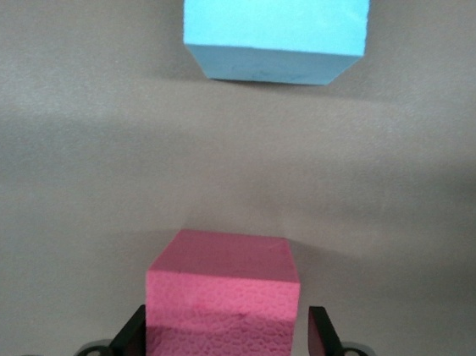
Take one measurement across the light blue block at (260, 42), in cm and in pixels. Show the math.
True span ~ 6.1 cm
Endpoints: (184, 42), (365, 42)
Span in the image = 365 - 184 = 181 px
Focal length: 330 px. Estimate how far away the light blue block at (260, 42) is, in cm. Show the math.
Distance = focal length * true span / span in the image = 330 * 6.1 / 181 = 11.1 cm
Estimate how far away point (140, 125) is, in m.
0.17
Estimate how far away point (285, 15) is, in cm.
10.7
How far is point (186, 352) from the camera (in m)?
0.13
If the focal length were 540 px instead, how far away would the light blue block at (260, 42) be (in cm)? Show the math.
Distance = focal length * true span / span in the image = 540 * 6.1 / 181 = 18.2 cm
